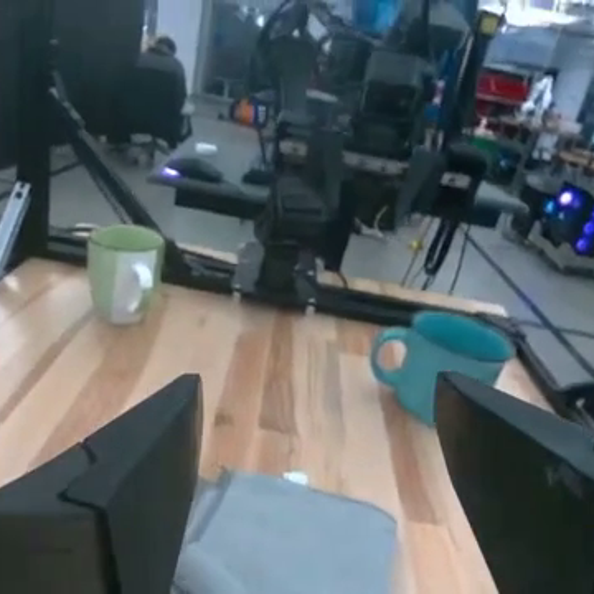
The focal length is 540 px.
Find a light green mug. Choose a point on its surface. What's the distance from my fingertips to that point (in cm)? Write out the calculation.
Where the fingertips would meet: pixel (319, 392), depth ≈ 10.9 cm
Light green mug: pixel (124, 246), depth ≈ 65.2 cm
Ahead = object depth - fingertip depth = 65.2 - 10.9 = 54.3 cm
Right of the fingertips ≈ -18.4 cm
Down from the fingertips ≈ -8.4 cm
Total distance = sqrt(ahead^2 + right^2 + down^2) = sqrt(54.3^2 + (-18.4)^2 + (-8.4)^2) = 57.9 cm
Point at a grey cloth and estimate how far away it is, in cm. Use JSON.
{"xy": [286, 538], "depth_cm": 39.0}
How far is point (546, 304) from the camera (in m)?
3.595
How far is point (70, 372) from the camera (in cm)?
55.1
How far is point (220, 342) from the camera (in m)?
0.664
